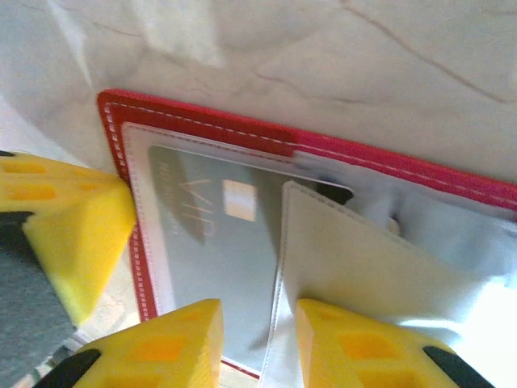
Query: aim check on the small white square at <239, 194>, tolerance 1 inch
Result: No.
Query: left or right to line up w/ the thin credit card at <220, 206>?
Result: My answer: left.
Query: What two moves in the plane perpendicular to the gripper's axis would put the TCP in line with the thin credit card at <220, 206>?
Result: It's 0.011 meters to the left and 0.032 meters up.
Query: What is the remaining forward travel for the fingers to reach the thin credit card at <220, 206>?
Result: Approximately 0.008 meters.
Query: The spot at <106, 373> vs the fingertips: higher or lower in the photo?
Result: In the photo, the spot at <106, 373> appears lower than the fingertips.
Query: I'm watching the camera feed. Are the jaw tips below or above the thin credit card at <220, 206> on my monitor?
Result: In the camera image, the jaw tips are below the thin credit card at <220, 206>.
